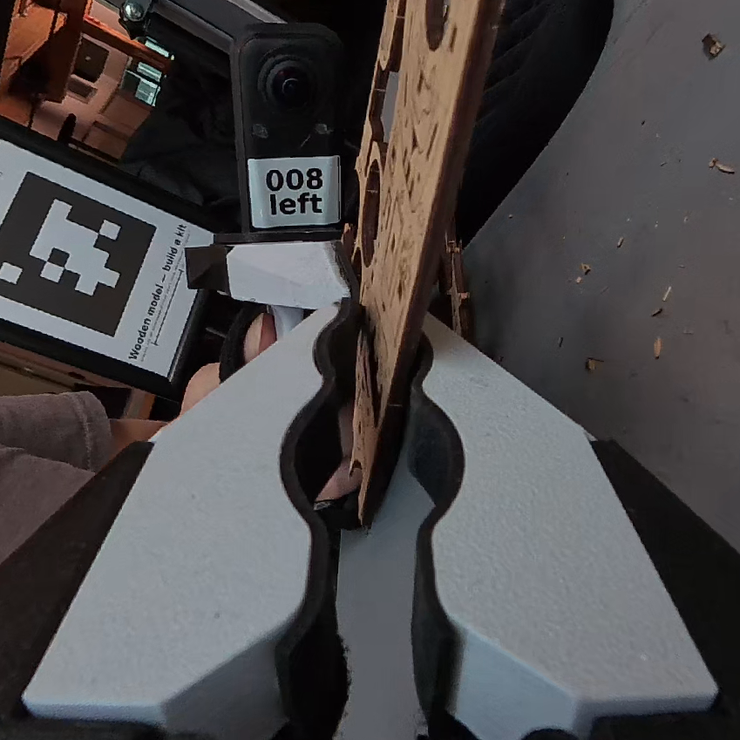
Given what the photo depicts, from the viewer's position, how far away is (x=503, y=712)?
6.9cm

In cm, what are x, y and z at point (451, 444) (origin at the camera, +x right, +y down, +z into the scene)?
(1.1, 1.0, 9.6)

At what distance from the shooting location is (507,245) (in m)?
0.26

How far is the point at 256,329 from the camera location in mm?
238

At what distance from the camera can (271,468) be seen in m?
0.09

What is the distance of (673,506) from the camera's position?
0.09 meters

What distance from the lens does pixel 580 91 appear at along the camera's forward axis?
25.5cm

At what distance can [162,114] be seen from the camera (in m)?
1.39

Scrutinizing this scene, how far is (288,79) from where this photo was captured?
0.28 metres

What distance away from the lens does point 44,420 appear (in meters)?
0.41
